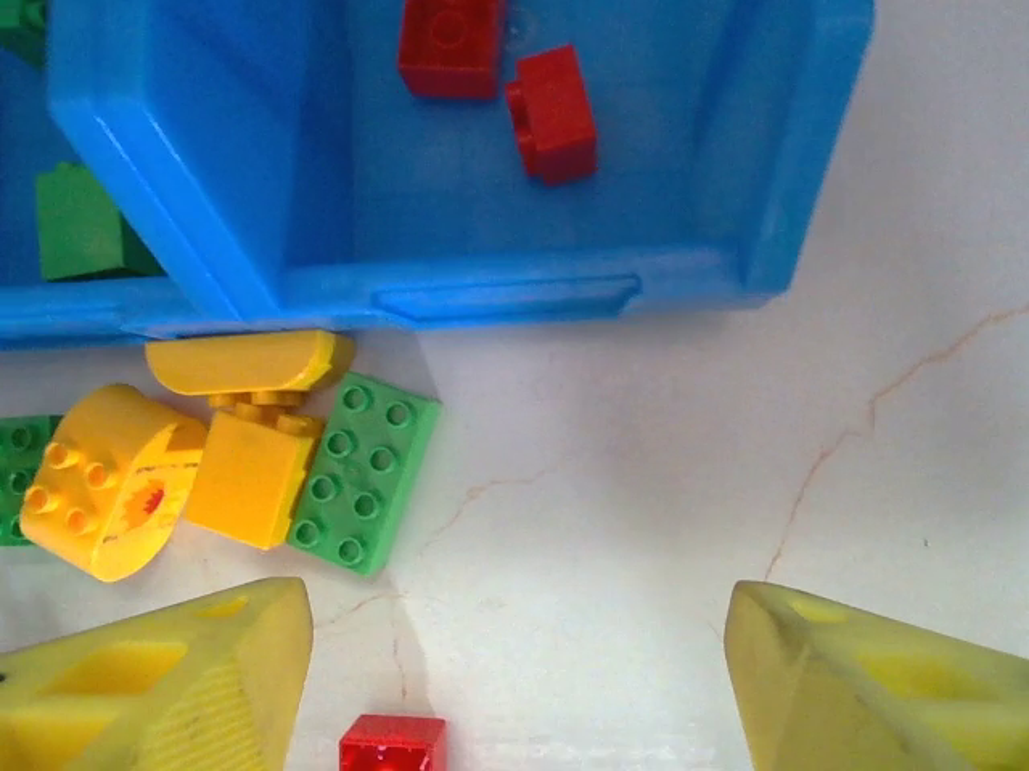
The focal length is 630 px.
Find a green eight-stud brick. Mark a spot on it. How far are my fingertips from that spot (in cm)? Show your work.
Where the fingertips would meet: at (520, 611), depth ≈ 9.4 cm
Green eight-stud brick: at (365, 473), depth ≈ 21.4 cm
Forward = object depth − fingertip depth = 21.4 − 9.4 = 12.0 cm
Right of the fingertips ≈ -5.1 cm
Down from the fingertips ≈ -0.4 cm
Distance = √(forward² + right² + down²) = √(12.0² + (-5.1)² + (-0.4)²) = 13.0 cm
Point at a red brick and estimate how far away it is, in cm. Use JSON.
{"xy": [389, 747], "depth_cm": 20.3}
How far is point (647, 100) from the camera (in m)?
0.22
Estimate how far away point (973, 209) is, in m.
0.21
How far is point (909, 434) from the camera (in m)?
0.21
